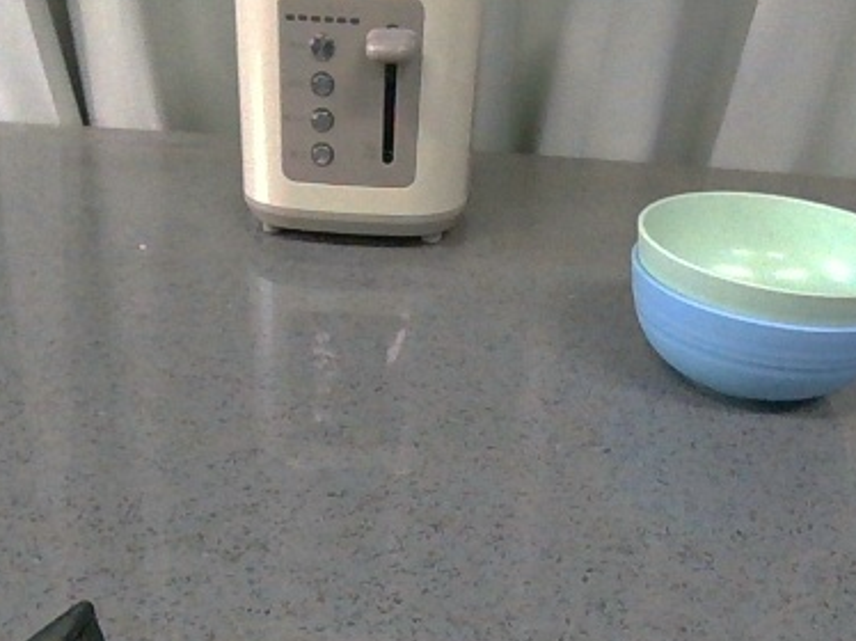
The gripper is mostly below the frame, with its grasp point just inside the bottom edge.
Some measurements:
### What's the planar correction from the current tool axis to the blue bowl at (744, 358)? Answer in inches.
6.0 in to the right, 4.0 in down.

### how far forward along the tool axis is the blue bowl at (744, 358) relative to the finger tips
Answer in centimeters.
30.0 cm.

